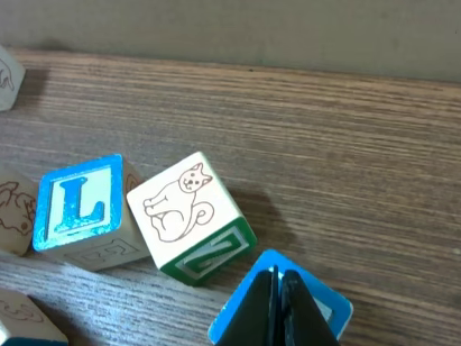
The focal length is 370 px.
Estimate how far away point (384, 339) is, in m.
0.122
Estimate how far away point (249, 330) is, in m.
0.063
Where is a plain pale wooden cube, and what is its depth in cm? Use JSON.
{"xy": [196, 231], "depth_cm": 11.6}
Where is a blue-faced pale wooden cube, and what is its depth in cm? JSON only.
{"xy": [86, 234], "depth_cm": 11.9}
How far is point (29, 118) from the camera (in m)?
0.192
